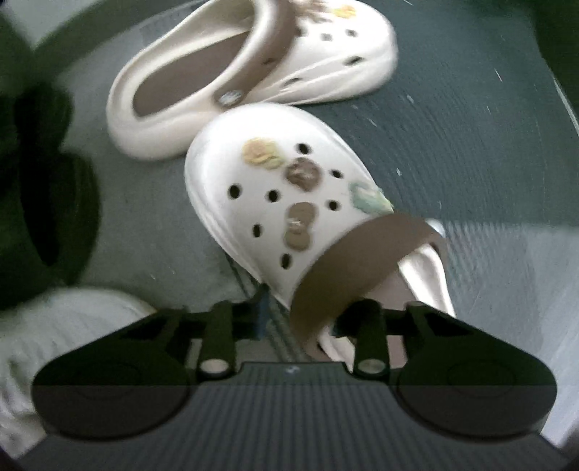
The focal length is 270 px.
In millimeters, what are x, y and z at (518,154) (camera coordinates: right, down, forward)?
(311, -100, 265)

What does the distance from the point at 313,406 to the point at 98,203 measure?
26.8cm

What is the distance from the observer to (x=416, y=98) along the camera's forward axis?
0.260m

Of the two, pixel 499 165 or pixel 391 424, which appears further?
pixel 499 165

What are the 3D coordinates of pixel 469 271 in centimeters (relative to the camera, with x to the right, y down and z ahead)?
(18.5, 4.7, 23.6)

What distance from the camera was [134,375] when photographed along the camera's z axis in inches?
1.82

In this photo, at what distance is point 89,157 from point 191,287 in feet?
0.601

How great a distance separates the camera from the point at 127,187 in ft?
0.732

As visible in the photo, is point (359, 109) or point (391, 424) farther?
point (359, 109)

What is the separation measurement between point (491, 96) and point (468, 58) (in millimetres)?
70

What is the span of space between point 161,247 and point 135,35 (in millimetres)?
263

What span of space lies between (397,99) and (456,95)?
0.097 metres

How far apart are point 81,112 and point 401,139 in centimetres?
37.4

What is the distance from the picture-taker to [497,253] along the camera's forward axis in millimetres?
242

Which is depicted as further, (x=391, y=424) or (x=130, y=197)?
(x=130, y=197)

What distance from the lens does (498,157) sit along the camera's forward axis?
26.0cm

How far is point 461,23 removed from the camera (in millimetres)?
298

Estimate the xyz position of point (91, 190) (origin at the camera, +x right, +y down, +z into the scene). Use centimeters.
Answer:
(-20.6, -3.7, 21.8)

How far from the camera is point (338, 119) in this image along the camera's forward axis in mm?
247

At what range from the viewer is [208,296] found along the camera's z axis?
8.46 inches

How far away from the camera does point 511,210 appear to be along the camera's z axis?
9.89 inches
